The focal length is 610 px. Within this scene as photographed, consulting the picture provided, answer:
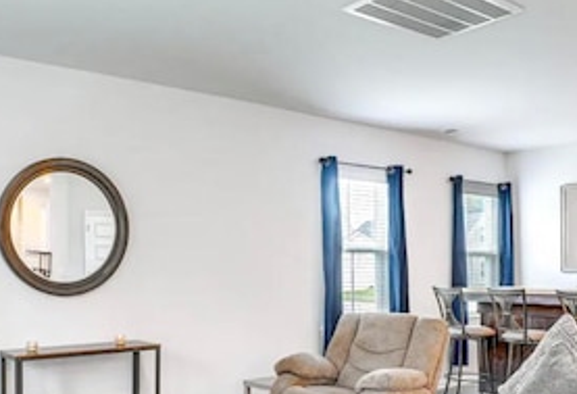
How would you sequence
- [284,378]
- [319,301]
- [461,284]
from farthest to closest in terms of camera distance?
[461,284]
[319,301]
[284,378]

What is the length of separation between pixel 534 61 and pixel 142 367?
132 inches

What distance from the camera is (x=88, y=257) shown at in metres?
4.02

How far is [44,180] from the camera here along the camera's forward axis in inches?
153

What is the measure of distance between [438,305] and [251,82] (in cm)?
323

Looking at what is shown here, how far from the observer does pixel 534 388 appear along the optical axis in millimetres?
2301

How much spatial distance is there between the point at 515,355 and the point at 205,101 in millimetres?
3631

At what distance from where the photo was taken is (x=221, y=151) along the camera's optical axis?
4850mm

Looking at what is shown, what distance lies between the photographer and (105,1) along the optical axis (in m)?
3.14

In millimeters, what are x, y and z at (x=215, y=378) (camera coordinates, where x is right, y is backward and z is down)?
(-570, -4581, 1412)

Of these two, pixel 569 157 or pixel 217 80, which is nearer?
pixel 217 80

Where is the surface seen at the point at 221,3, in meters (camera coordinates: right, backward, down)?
(-0.35, -3.23, -0.96)

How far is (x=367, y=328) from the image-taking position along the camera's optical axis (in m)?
4.42

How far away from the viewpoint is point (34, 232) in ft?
12.5

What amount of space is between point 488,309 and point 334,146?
7.18 ft

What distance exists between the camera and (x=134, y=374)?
4009 mm

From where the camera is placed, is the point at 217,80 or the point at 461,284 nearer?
the point at 217,80

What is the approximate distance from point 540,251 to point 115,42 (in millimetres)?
5465

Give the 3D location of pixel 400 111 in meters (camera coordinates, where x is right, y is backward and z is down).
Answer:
(0.92, -5.47, -0.69)

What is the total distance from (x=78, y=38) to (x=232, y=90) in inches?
54.8

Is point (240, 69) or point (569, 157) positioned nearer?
point (240, 69)

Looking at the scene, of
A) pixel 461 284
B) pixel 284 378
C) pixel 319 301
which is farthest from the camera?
pixel 461 284

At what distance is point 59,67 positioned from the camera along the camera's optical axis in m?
4.04
